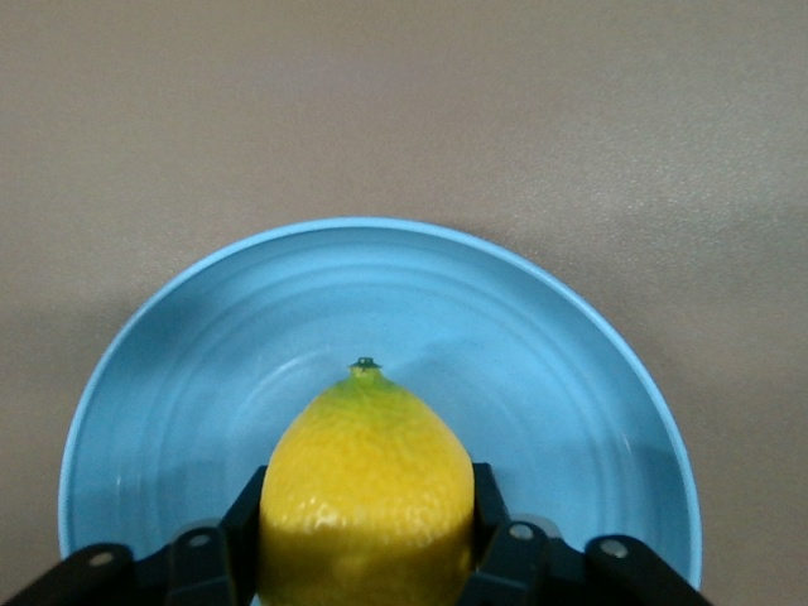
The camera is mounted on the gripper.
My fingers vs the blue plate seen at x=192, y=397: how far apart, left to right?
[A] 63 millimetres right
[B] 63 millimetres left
B
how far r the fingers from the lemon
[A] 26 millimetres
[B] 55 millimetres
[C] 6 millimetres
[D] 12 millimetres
B
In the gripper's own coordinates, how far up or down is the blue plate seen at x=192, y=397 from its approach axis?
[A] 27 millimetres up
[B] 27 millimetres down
A
